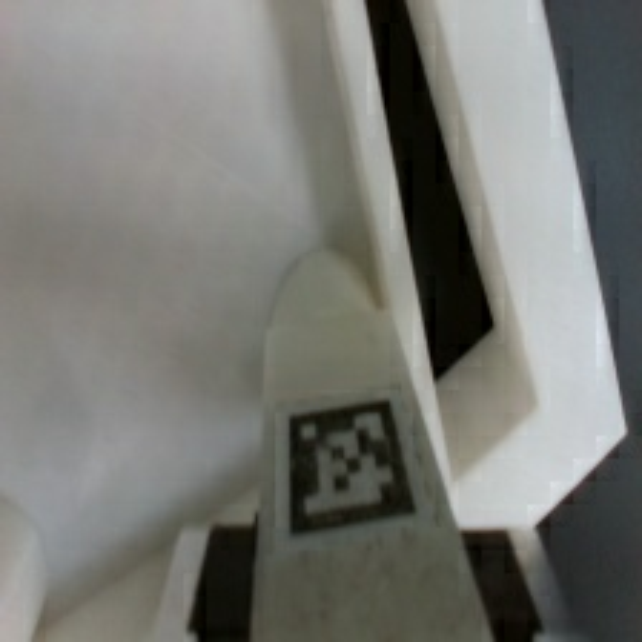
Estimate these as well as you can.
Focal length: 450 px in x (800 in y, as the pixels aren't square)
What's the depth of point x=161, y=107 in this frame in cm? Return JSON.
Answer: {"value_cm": 11.8}
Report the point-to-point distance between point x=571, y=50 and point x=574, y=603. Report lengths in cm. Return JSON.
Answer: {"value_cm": 11.1}
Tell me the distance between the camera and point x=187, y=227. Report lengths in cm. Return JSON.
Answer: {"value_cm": 12.4}
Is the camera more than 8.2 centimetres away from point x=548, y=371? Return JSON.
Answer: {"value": true}
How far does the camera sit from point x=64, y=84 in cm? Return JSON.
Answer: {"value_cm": 11.4}
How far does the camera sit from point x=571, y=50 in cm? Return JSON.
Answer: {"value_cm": 12.5}
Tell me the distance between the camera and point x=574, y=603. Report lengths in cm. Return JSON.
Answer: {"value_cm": 16.7}
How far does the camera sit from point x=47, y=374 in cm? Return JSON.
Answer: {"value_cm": 11.6}
